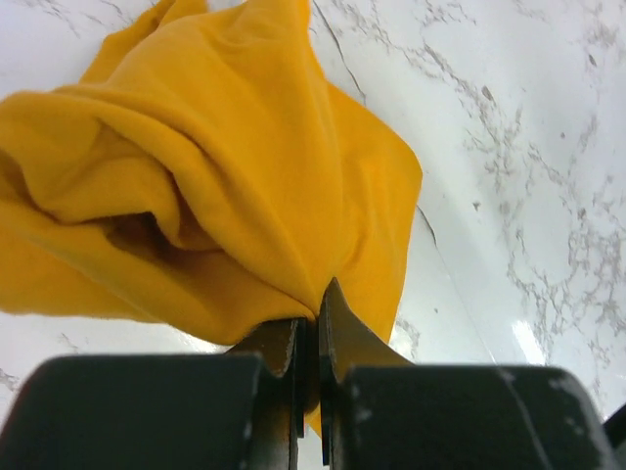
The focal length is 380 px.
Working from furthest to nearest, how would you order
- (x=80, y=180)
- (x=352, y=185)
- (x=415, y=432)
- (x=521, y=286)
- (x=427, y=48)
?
(x=521, y=286)
(x=427, y=48)
(x=352, y=185)
(x=80, y=180)
(x=415, y=432)

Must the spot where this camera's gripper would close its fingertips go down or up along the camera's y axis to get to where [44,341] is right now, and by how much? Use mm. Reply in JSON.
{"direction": "down", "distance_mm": 55}

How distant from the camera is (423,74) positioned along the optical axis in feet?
1.067

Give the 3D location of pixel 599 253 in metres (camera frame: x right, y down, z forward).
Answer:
(0.294, 0.018, 0.398)

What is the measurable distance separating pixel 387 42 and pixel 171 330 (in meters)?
0.286

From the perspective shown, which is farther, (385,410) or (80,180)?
(80,180)

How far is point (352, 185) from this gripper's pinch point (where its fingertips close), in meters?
0.115

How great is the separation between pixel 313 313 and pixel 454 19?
0.329 m

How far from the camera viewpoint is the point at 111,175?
10.2cm

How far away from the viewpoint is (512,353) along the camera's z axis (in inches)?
14.90

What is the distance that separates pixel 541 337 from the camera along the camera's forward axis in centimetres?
38.7

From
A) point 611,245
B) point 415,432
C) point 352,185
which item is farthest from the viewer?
point 611,245

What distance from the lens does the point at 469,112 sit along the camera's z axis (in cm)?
34.1

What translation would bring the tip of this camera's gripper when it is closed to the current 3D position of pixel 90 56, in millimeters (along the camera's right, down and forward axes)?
(-153, -140, 107)

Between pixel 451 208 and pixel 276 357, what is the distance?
0.303m

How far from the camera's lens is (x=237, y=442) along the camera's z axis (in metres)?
0.032

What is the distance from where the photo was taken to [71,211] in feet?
0.339

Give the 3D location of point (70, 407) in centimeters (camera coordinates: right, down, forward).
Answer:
(-2.0, 1.4, 3.1)

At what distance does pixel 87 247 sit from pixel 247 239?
0.044 metres

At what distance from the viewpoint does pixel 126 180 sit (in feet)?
0.334

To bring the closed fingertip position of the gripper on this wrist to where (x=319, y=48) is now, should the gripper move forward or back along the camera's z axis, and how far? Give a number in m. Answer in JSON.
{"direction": "forward", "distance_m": 0.150}

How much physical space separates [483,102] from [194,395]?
37.5cm

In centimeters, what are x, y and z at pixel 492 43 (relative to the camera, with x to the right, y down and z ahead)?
(15.6, -17.3, 34.1)

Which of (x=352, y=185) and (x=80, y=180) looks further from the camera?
(x=352, y=185)

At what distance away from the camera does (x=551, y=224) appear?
37.8 centimetres

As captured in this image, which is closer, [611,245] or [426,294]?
[426,294]

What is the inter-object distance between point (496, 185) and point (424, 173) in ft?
0.251
